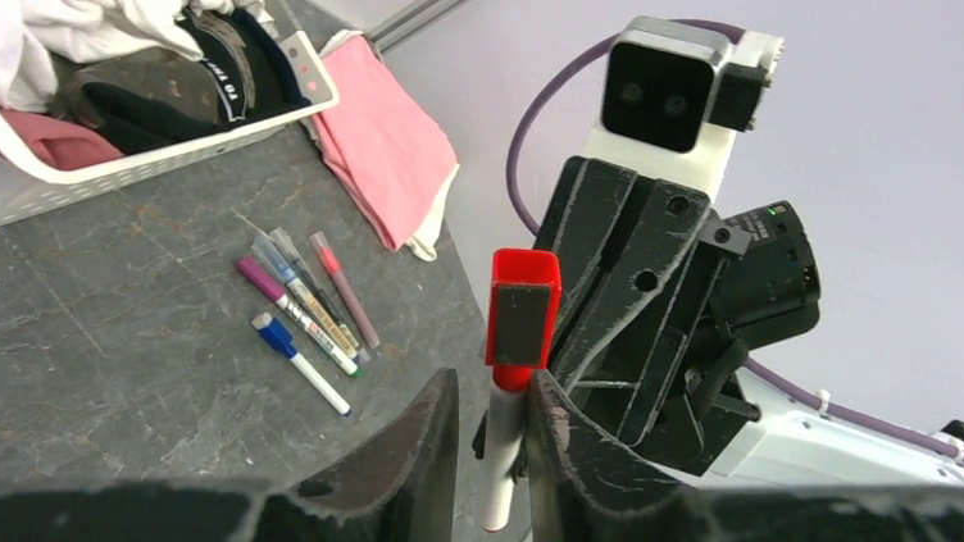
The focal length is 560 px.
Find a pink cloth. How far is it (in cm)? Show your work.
Position in the image: (389, 156)
Endpoints: (323, 62), (428, 209)
Span in the image = sqrt((428 - 323)^2 + (209 - 62)^2) = 181 px
True span ≈ 19.7 cm
Depth = focal length * true span / span in the image = 560 * 19.7 / 181 = 61.0 cm
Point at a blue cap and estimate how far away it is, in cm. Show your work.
Position in the image: (272, 332)
Endpoints: (257, 316), (296, 354)
Span in the image = sqrt((296 - 257)^2 + (354 - 316)^2) = 54 px
True span ≈ 4.1 cm
Depth = focal length * true span / span in the image = 560 * 4.1 / 54 = 42.5 cm
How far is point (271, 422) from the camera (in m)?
0.39
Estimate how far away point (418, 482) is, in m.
0.08
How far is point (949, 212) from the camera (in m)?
0.64
